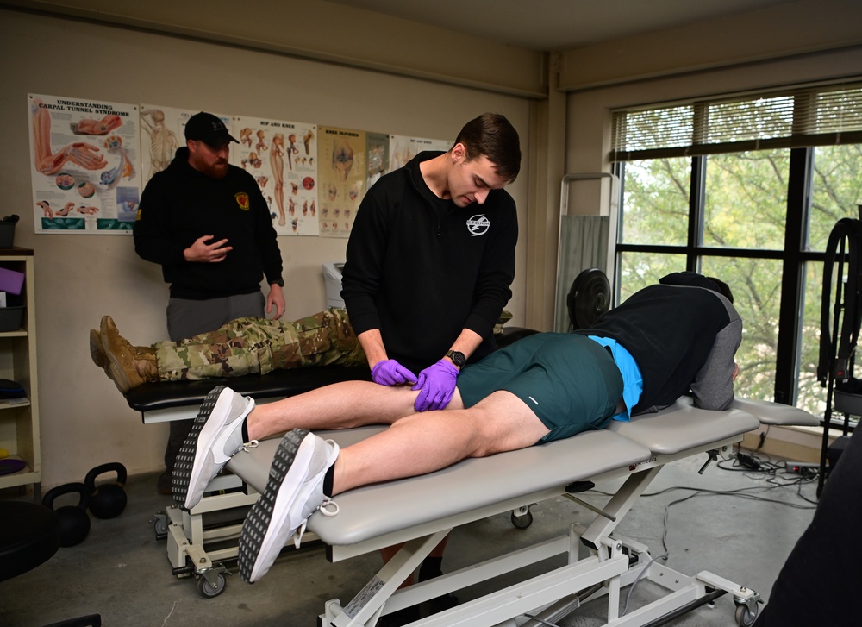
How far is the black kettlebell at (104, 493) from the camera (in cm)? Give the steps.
Edges: (106, 463), (106, 519)
True size ≈ 21.7 cm
Size in the image = 519 − 463 = 56 px
Focal length ≈ 690 px
Distance from the camera = focal length × true size / size in the image = 690 × 21.7 / 56 = 267.4 cm
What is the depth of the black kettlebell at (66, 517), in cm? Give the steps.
Edges: (66, 483), (66, 547)
True size ≈ 22.4 cm
Size in the image = 547 − 483 = 64 px
Distance from the camera = focal length × true size / size in the image = 690 × 22.4 / 64 = 241.5 cm
